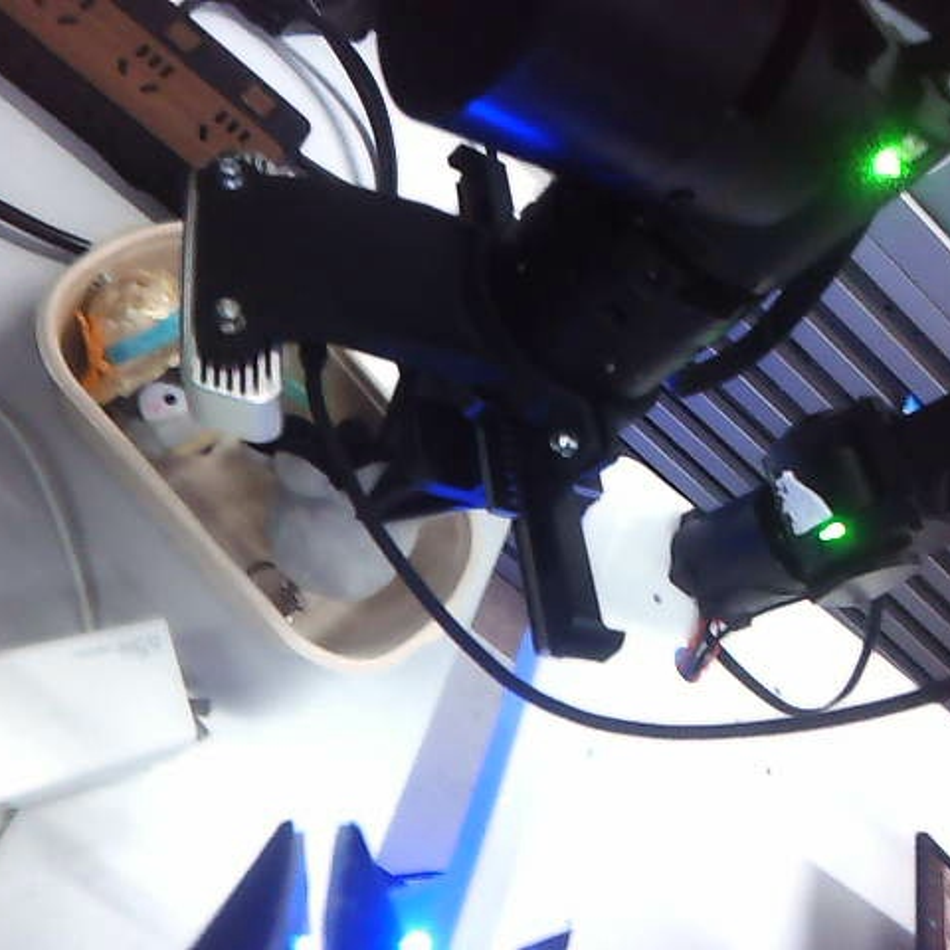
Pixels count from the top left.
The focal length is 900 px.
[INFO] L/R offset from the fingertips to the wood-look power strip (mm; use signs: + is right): -112
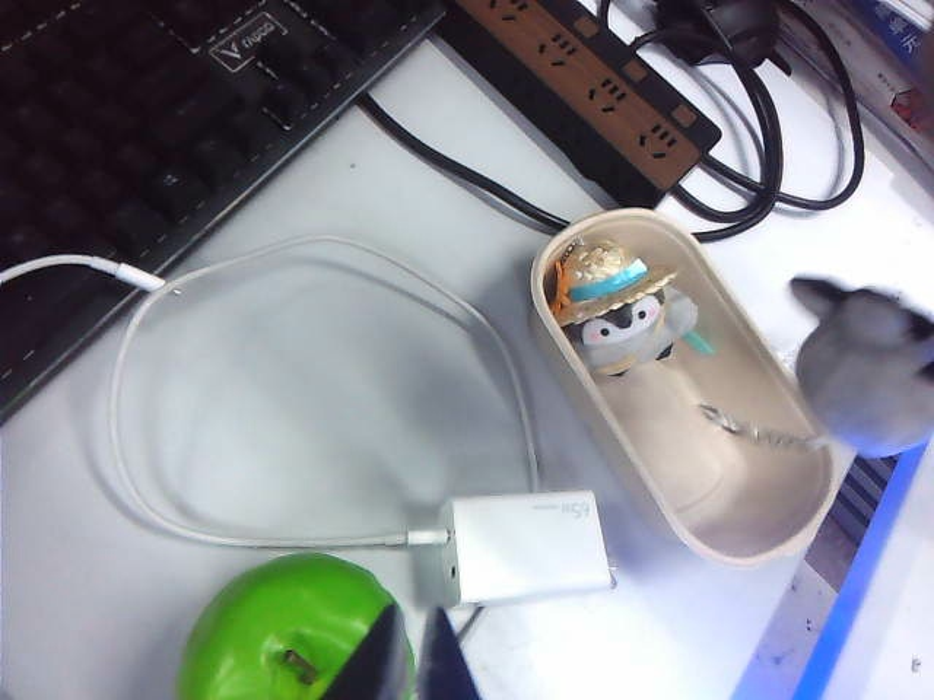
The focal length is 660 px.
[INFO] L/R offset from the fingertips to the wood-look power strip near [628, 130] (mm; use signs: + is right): +96
